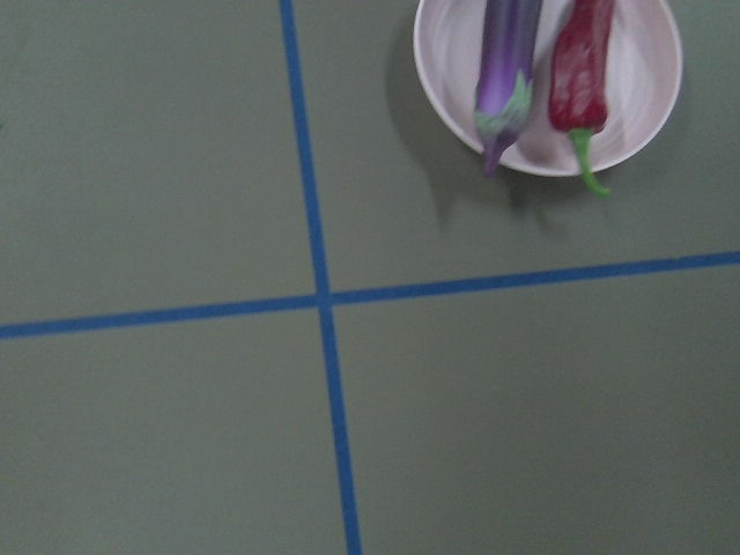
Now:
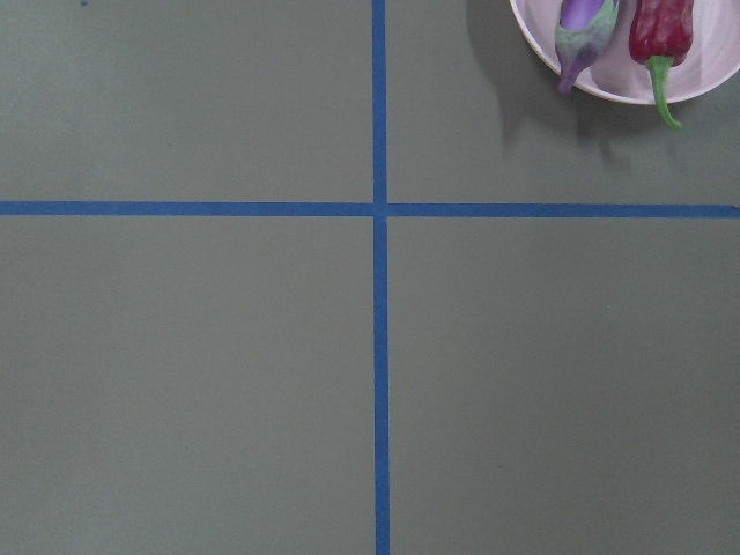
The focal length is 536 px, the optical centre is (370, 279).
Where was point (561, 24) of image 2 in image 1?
[478, 108]
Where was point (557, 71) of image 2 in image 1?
[481, 152]
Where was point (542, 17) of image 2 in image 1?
[461, 97]
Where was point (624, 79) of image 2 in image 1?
[550, 148]
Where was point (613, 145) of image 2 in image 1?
[548, 212]
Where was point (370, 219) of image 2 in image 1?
[315, 310]
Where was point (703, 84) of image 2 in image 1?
[627, 148]
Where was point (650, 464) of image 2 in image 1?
[619, 528]
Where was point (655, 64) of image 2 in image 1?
[576, 135]
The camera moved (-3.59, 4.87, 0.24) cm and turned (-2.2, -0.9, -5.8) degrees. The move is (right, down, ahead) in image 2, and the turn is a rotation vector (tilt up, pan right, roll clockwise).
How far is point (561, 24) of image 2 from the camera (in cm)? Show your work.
Match in image 1: (478, 108)
Lens distortion: small
Corrected for the turn = (478, 108) rotated by (2.2, 0.9, 5.8) degrees = (506, 97)
Disparity in y = 97 − 24 = 73 px
Pixels from centre = 97 − 279 = -182 px
Depth = (focal length × move down − pixels from centre × move ahead) ÷ disparity = (536 × 4.87 − (-182) × 0.24) ÷ 73 = (2610.32 − (-43.68)) ÷ 73 = 2654 ÷ 73 = 36.4 cm
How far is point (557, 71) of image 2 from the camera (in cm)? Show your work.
Match in image 1: (481, 152)
Lens distortion: small
Corrected for the turn = (481, 152) rotated by (2.2, 0.9, 5.8) degrees = (504, 142)
Disparity in y = 142 − 71 = 71 px
Pixels from centre = 142 − 279 = -137 px
Depth = (focal length × move down − pixels from centre × move ahead) ÷ disparity = (536 × 4.87 − (-137) × 0.24) ÷ 71 = (2610.32 − (-32.88)) ÷ 71 = 2643.2 ÷ 71 = 37.2 cm
